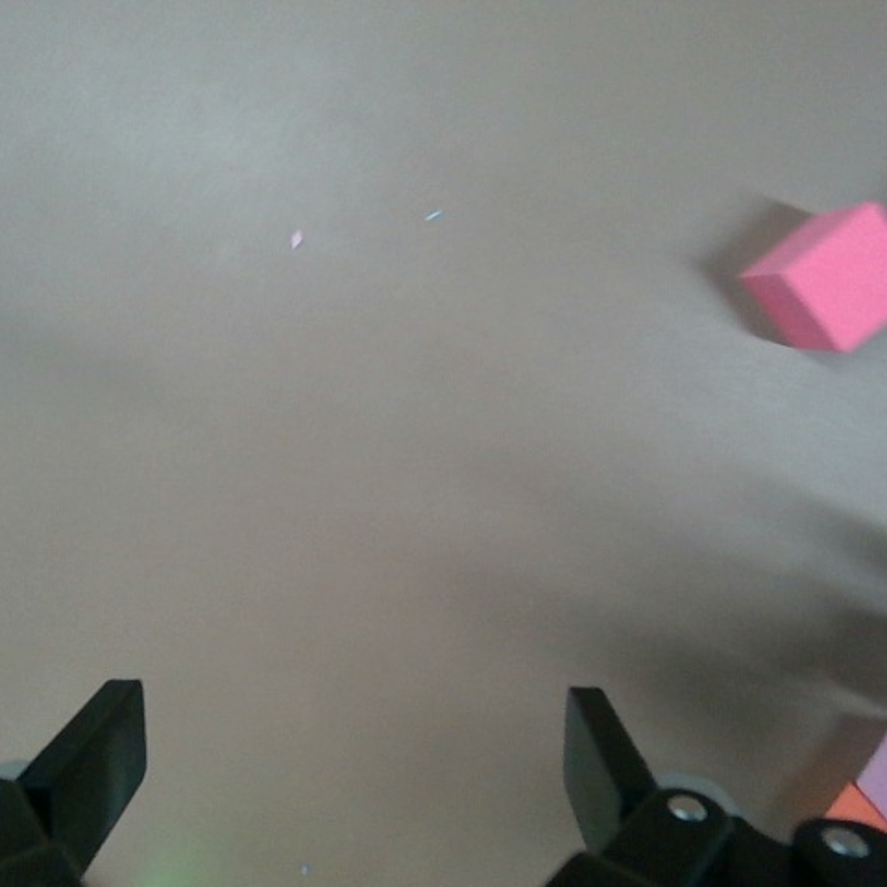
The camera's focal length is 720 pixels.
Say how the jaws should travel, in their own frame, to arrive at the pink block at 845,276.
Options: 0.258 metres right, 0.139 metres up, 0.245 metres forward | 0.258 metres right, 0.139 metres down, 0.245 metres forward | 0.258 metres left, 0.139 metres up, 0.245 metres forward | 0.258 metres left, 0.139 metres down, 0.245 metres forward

0.258 metres right, 0.139 metres up, 0.245 metres forward

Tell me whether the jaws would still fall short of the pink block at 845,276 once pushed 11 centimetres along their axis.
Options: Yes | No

Yes

